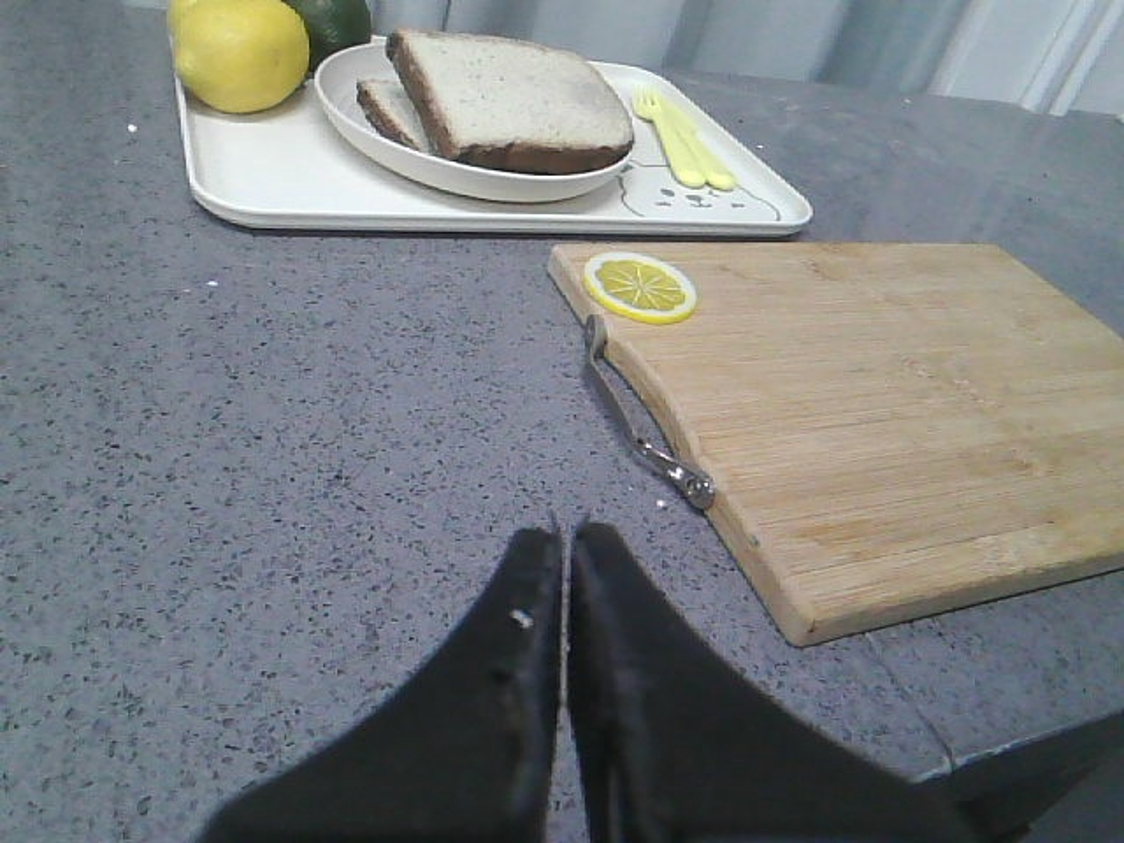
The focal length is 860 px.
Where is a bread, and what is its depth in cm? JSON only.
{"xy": [504, 104], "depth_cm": 49.4}
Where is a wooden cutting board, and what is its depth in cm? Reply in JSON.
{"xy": [900, 411], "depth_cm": 39.1}
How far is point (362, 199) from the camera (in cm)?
46.3
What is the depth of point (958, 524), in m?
0.34
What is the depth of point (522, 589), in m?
0.10
